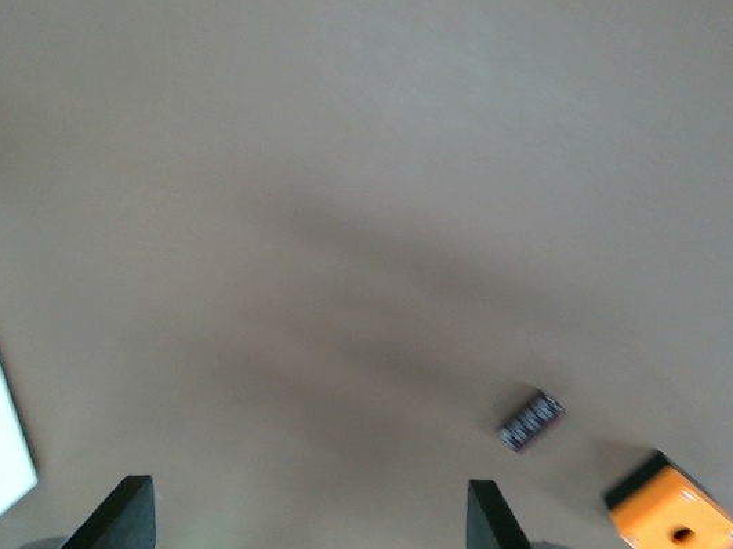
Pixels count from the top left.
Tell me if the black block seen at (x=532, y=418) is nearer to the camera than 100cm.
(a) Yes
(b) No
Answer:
a
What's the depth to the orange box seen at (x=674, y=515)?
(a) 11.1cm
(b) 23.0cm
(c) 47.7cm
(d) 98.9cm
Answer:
c
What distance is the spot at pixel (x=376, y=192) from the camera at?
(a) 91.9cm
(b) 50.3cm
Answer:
b
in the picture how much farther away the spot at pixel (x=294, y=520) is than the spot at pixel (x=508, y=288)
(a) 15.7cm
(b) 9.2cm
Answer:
b
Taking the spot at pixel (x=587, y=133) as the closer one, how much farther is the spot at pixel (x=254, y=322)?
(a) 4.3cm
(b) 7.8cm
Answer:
b
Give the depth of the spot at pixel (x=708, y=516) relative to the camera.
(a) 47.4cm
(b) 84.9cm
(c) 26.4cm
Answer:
a
